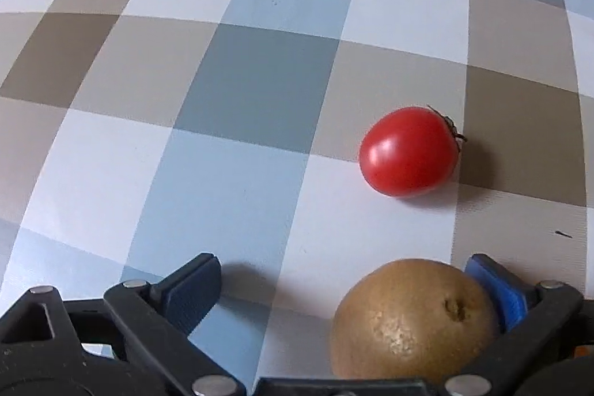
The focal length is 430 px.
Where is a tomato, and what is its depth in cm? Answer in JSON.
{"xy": [408, 151], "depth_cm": 15.3}
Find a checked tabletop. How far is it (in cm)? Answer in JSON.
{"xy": [237, 26], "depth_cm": 21.0}
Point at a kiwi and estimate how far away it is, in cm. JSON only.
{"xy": [412, 320], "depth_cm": 10.9}
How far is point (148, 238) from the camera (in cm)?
16.3
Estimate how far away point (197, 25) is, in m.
0.211
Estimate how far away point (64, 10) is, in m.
0.217
